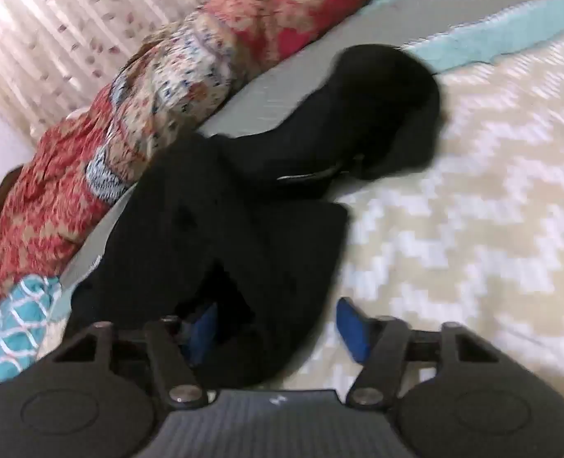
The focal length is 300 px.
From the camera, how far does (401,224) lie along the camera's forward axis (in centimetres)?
19.1

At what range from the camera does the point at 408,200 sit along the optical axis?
196mm

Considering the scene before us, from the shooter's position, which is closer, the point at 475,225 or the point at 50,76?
the point at 475,225

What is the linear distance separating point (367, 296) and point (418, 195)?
0.075m

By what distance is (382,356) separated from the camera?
70 millimetres

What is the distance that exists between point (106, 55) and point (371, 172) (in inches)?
50.71

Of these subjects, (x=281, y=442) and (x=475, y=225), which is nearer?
(x=281, y=442)

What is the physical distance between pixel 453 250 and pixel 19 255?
3.662ft

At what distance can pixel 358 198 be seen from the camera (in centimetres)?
22.5

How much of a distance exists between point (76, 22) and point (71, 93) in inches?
13.38

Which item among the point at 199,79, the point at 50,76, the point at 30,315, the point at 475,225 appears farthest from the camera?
the point at 50,76

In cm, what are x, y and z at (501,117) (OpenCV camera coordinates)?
(15.6, -8.0, 16.7)

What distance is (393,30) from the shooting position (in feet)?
1.136

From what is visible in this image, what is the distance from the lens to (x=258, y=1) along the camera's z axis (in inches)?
17.47

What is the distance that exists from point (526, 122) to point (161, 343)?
0.778 feet

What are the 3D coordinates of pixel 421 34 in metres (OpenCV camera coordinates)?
(0.174, -0.241, 0.298)

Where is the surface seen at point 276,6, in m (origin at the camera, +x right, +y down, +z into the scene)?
(-0.008, -0.396, 0.444)

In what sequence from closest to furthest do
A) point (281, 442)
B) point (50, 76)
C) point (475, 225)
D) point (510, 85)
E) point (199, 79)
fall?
point (281, 442)
point (475, 225)
point (510, 85)
point (199, 79)
point (50, 76)

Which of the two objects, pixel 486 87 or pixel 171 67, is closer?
pixel 486 87

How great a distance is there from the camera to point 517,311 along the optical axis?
0.109 m

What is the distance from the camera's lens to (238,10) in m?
0.463

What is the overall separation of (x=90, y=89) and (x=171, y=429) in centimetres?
146.6

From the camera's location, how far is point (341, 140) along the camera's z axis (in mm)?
206
